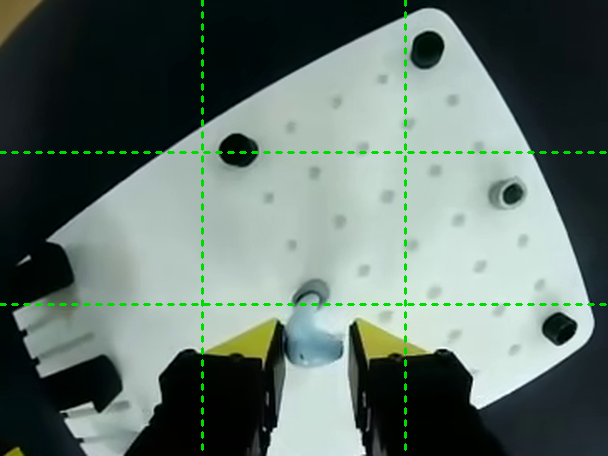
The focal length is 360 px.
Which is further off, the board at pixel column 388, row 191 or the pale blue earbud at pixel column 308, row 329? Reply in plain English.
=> I'd go with the board.
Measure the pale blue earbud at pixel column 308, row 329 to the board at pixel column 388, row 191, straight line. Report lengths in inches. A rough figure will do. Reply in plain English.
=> About 2 inches, straight-line.
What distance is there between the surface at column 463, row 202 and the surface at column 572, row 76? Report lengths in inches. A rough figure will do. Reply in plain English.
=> I get 3 inches.
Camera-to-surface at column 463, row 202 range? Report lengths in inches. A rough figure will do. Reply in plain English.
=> Estimated at 5 inches.
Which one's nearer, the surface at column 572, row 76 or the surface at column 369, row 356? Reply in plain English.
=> Should be the surface at column 369, row 356.
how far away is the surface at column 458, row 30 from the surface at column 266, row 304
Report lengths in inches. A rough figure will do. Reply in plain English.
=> I'd say 5 inches.
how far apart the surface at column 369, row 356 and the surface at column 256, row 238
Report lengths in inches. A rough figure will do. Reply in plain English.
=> About 3 inches apart.
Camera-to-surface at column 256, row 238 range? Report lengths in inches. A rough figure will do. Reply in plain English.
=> Somewhere near 5 inches.
